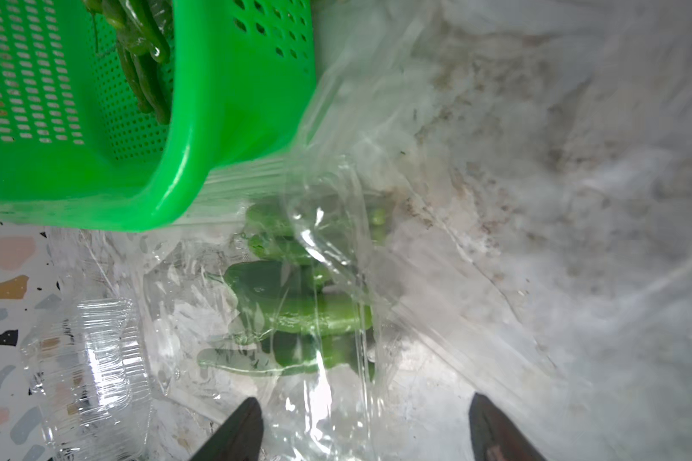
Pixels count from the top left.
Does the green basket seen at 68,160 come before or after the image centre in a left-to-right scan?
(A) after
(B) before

(B) before

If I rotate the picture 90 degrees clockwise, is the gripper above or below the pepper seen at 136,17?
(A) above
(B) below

(B) below

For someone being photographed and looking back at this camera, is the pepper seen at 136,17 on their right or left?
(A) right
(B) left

(A) right

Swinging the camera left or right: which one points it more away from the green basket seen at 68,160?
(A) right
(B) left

(A) right

